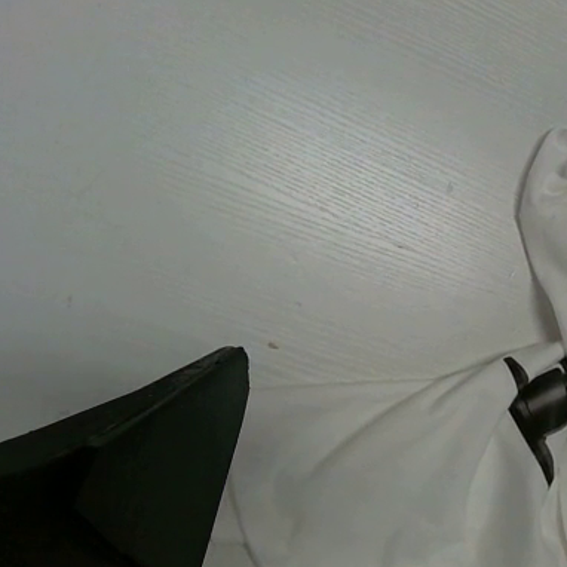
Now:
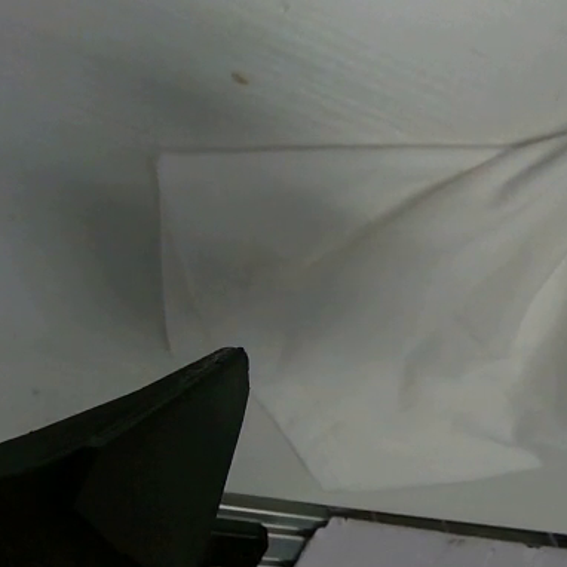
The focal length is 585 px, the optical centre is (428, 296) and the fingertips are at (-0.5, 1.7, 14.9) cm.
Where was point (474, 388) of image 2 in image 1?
out of view
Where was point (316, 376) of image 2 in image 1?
[315, 561]
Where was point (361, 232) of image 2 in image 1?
[347, 438]
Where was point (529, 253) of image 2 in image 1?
[460, 445]
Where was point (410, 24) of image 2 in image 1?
[370, 308]
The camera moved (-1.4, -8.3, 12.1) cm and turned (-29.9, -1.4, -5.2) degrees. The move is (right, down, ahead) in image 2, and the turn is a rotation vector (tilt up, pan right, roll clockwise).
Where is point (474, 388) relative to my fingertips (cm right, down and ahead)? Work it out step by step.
In image 1: out of view, so can't triangulate
Depth by eye ≈ 31.0 cm
Right of the camera = (x - centre x) × depth / focal length = (474 - 428) × 31.0 / 585 = 2.4 cm
Down from the camera = (y - centre y) × depth / focal length = (388 - 296) × 31.0 / 585 = 4.9 cm
Offset = (right, down, depth) - fingertips = (2.4, 4.9, 31.0) - (-0.5, 1.7, 14.9) = (2.9, 3.2, 16.1) cm
Between the fingers? no
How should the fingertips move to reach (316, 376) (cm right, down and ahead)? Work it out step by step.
In image 1: (315, 561)
Lens distortion: small
With the camera's turn undone = (315, 561) rotated by (29.9, 1.4, 5.2) degrees = (330, 230)
Shift in y = 230 - 376 = -146 px
Pixels from centre = 230 - 296 = -66 px
Depth = (focal length × move down - pixels from centre × move ahead) / shift = (585 × (-8.3) - (-66) × 12.1) / (-146) = (-4855.5 - (-798.6)) / (-146) = -4056.9 / (-146) = 27.8 cm
Right of the camera = (x - centre x) × depth / focal length = (316 - 428) × 27.8 / 585 = -5.3 cm
Down from the camera = (y - centre y) × depth / focal length = (376 - 296) × 27.8 / 585 = 3.8 cm
Offset = (right, down, depth) - fingertips = (-5.3, 3.8, 27.8) - (-0.5, 1.7, 14.9) = (-4.8, 2.1, 12.9) cm
Between the fingers? no
